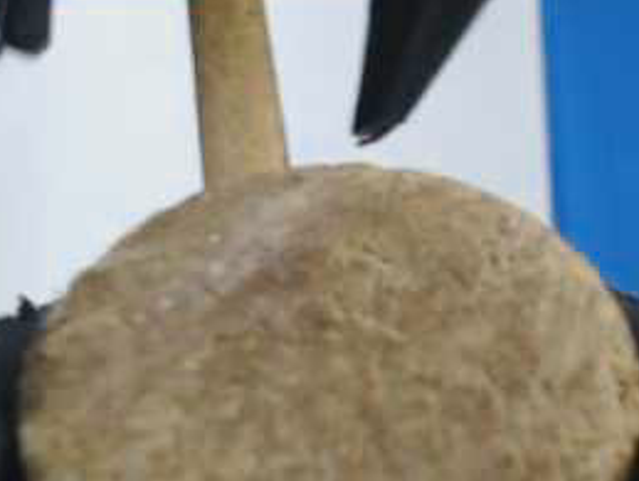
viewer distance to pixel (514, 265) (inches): 5
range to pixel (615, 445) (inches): 4
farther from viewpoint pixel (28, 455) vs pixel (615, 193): pixel (615, 193)
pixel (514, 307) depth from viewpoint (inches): 4
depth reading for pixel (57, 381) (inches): 4
